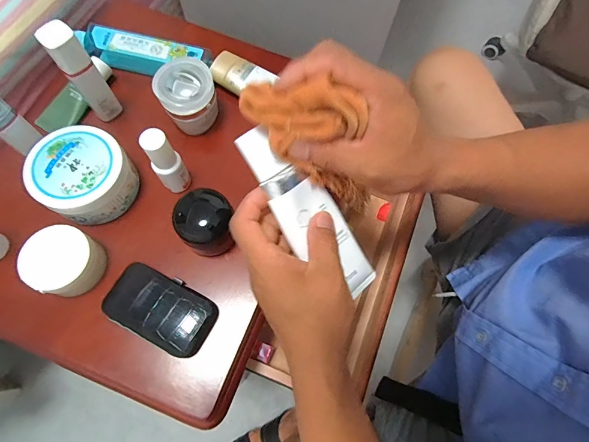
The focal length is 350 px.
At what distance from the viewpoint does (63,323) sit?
0.36 m

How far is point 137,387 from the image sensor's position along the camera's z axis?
35.5 centimetres

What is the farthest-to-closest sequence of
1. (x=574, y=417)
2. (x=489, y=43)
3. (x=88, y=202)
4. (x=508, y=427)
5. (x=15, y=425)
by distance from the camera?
(x=489, y=43) > (x=15, y=425) > (x=88, y=202) > (x=508, y=427) > (x=574, y=417)

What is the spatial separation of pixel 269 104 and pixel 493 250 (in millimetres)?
402

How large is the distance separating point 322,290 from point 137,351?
23.5 centimetres

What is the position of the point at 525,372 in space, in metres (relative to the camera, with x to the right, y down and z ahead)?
(0.190, 0.125, 0.291)

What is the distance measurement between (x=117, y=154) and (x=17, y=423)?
0.72m

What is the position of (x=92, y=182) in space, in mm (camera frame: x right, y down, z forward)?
(-205, -39, 359)

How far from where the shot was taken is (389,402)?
0.47m

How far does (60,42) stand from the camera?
0.34 meters

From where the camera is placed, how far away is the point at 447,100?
1.628 ft

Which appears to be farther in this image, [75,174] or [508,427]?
[75,174]

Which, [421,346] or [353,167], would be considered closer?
[353,167]

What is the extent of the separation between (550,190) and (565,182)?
0.041 ft

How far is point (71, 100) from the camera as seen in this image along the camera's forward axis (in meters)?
0.43

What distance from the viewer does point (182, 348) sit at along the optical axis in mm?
346

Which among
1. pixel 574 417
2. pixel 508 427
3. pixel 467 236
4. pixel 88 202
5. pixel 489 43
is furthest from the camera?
pixel 489 43

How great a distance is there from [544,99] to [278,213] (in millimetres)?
1047

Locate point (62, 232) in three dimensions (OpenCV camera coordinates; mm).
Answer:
(-233, 12, 356)

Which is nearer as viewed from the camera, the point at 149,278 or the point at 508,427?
the point at 508,427

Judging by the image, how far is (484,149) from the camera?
283 mm

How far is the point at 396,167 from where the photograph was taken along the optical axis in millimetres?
260

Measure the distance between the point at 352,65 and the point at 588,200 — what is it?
23.5cm
